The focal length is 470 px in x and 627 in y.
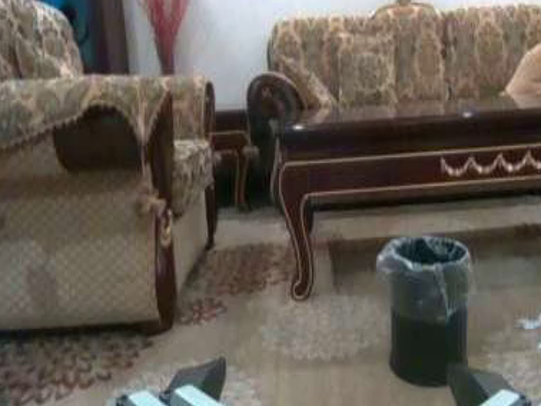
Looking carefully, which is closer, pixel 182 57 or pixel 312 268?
pixel 312 268

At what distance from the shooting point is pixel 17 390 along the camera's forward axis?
4.639 ft

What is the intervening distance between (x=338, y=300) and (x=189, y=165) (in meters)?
0.692

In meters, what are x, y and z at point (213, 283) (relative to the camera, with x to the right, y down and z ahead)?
(-0.234, 0.256, 1.997)

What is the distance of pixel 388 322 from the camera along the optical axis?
153.2 centimetres

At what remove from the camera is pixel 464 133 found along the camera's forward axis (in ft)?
5.351

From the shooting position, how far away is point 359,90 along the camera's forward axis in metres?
3.119

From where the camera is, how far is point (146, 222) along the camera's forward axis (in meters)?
1.586

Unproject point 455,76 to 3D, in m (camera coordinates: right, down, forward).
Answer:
(1.320, -0.679, 3.200)

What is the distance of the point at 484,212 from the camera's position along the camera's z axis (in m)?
2.524

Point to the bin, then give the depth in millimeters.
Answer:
[425, 308], 1161 millimeters

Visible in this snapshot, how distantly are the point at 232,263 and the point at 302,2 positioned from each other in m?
1.958

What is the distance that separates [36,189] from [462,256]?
1339mm

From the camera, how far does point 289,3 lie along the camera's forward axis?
3.543 metres

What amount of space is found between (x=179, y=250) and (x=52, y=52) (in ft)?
2.959

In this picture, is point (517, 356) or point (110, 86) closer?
point (517, 356)

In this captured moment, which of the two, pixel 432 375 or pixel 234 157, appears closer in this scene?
pixel 432 375

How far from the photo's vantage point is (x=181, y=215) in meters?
1.852
